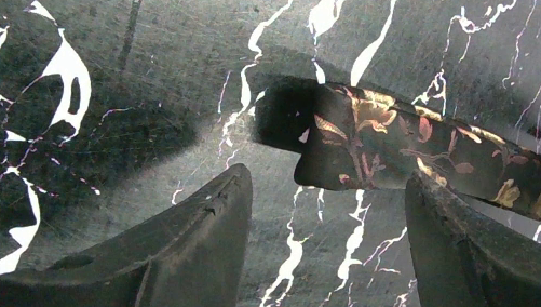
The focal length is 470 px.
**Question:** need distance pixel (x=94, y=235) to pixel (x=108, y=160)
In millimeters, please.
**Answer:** 27

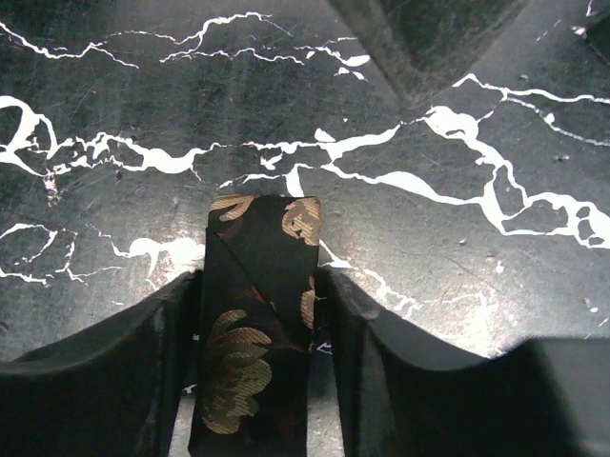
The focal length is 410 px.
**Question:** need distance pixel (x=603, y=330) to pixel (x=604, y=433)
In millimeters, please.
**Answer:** 160

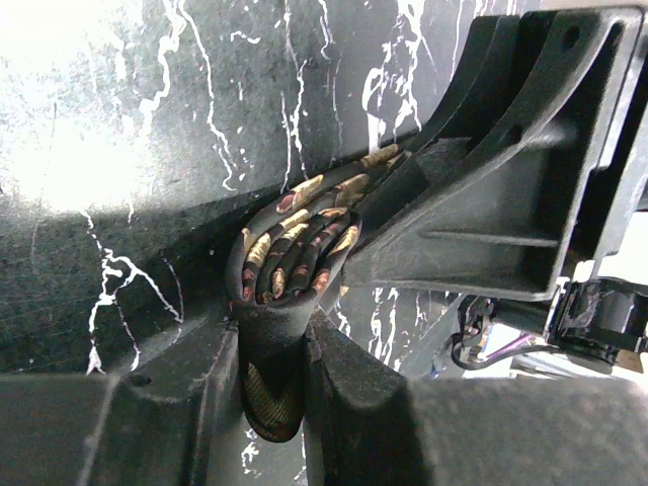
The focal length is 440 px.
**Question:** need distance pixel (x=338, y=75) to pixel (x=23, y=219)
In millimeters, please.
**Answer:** 138

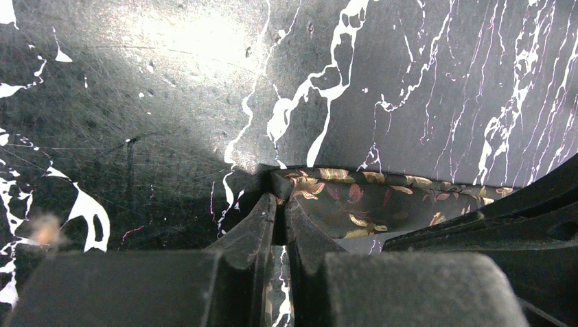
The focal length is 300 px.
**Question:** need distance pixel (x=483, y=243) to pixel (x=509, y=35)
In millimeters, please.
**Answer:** 199

